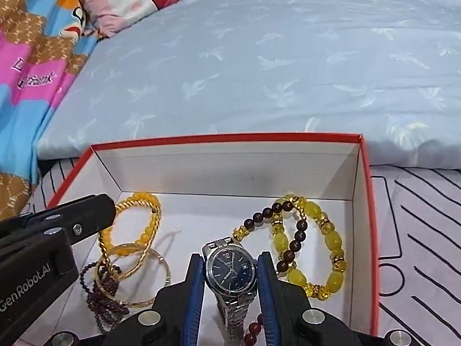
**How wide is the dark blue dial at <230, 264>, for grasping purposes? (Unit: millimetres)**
Somewhere near 18 millimetres.

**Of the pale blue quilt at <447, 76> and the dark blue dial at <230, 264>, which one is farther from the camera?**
The pale blue quilt is the farther one.

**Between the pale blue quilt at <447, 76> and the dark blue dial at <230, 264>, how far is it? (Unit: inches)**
Estimated: 13.0 inches.

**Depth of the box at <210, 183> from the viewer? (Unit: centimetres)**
23.8 centimetres.

